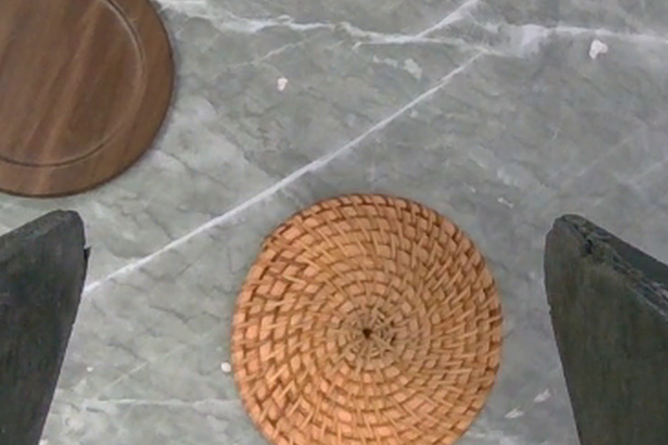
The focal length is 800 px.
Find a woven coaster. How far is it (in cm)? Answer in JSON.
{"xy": [370, 308], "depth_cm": 30.3}
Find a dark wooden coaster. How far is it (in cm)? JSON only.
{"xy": [41, 52], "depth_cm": 28.3}
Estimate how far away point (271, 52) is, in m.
0.310
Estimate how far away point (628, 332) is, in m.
0.104
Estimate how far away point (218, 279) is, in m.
0.294
